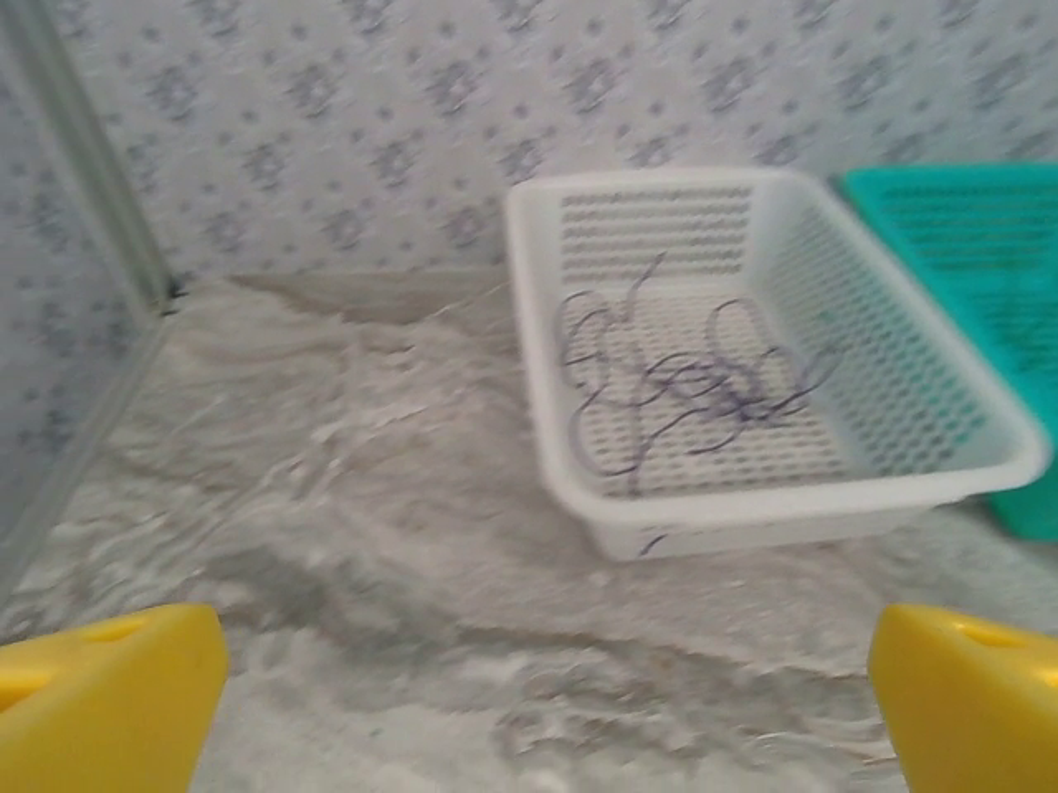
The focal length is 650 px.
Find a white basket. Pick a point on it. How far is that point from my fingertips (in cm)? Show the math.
Where the fingertips would meet: pixel (546, 641), depth: about 9.3 cm
White basket: pixel (913, 428), depth: about 40.6 cm
Ahead = object depth - fingertip depth = 40.6 - 9.3 = 31.3 cm
Right of the fingertips: about 23.6 cm
Down from the fingertips: about -1.5 cm
Total distance = sqrt(ahead^2 + right^2 + down^2) = sqrt(31.3^2 + 23.6^2 + (-1.5)^2) = 39.2 cm
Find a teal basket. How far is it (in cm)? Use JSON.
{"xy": [971, 227], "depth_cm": 58.3}
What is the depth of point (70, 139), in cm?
53.2
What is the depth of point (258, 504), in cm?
43.6
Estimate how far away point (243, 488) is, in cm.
44.5
